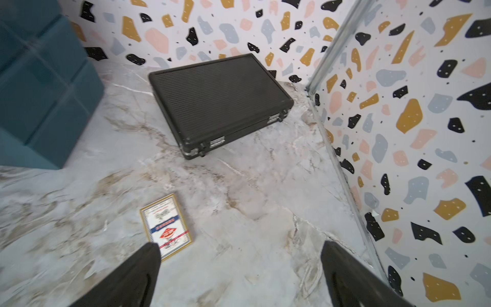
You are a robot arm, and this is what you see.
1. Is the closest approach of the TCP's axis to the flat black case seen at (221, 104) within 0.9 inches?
no
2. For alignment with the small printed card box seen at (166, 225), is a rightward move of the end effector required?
no
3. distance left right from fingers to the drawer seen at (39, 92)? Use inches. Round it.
11 inches to the left
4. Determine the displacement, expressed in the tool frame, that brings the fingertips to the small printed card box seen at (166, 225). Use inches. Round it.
5 inches to the left, then 6 inches down, then 6 inches forward
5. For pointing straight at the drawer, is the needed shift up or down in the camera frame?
up
